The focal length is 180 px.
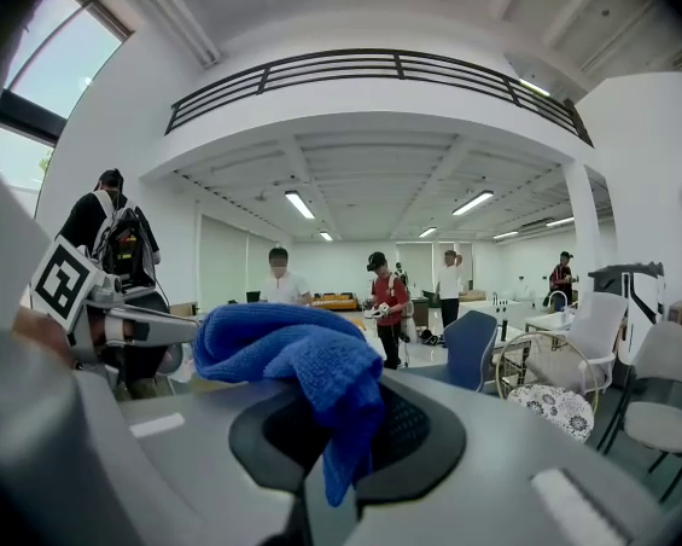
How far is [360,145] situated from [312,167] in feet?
2.525

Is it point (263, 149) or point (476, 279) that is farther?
point (476, 279)

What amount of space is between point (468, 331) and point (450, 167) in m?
2.078

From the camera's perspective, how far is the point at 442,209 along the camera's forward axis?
3.771 m

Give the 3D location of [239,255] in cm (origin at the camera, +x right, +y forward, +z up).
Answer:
(-235.1, 395.6, 41.2)

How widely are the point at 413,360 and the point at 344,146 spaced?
10.180ft

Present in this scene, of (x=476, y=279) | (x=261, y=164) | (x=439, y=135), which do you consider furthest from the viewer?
(x=476, y=279)

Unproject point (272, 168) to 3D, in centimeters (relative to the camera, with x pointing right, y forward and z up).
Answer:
(-97.5, 229.7, 145.9)

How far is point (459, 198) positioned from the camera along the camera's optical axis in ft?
10.196

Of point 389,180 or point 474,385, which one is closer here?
point 474,385

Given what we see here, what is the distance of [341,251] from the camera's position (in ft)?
17.247

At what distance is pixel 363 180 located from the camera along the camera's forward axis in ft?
8.787

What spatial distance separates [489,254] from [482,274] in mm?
676

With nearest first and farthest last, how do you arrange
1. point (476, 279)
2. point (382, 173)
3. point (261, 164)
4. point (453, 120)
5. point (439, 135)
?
point (453, 120), point (439, 135), point (261, 164), point (382, 173), point (476, 279)

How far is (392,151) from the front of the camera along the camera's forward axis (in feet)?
6.468

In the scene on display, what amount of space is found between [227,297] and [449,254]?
14.436 ft

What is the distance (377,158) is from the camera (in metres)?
2.149

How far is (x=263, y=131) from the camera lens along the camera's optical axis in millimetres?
1323

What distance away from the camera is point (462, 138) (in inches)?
56.34

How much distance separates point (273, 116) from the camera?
1.242 metres

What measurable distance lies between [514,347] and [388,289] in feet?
4.309

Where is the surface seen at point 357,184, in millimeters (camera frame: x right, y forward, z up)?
(268, 2858, 1482)
